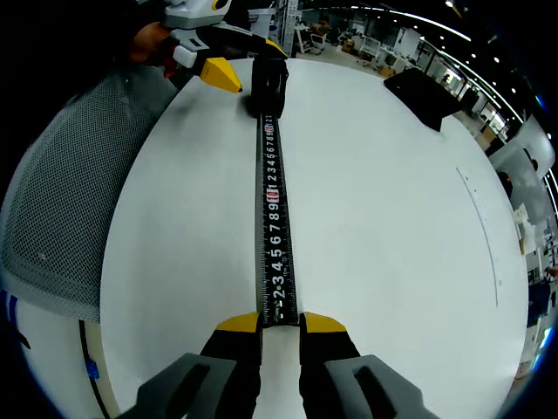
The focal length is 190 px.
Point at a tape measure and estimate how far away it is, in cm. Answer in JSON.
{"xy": [280, 310], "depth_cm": 10.8}
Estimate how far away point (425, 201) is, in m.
0.19
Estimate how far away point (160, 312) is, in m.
0.12
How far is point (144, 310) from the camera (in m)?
0.11
